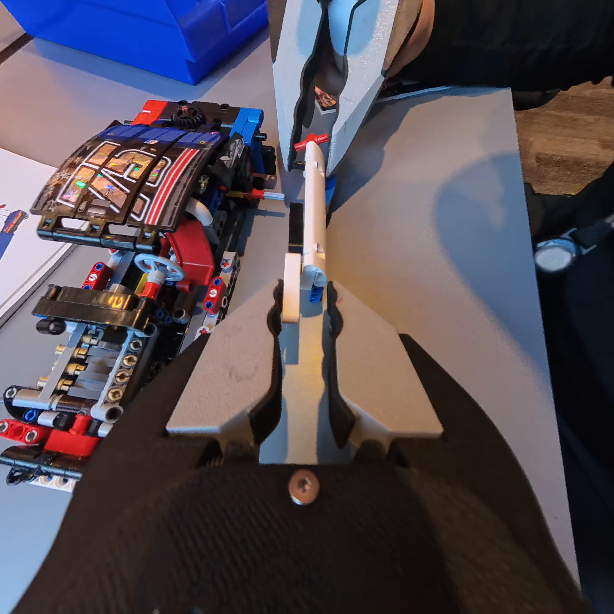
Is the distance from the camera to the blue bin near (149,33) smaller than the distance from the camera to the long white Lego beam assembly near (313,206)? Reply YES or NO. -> NO
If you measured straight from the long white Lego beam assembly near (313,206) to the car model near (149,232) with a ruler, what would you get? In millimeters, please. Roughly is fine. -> 88 millimeters
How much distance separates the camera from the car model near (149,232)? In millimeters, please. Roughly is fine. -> 119 millimeters
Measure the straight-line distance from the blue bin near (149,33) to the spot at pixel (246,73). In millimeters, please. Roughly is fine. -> 93 millimeters
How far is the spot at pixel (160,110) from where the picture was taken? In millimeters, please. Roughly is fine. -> 189 millimeters
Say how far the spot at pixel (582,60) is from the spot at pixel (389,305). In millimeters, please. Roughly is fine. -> 317 millimeters
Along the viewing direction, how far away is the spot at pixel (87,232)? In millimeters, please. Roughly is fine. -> 120 millimeters
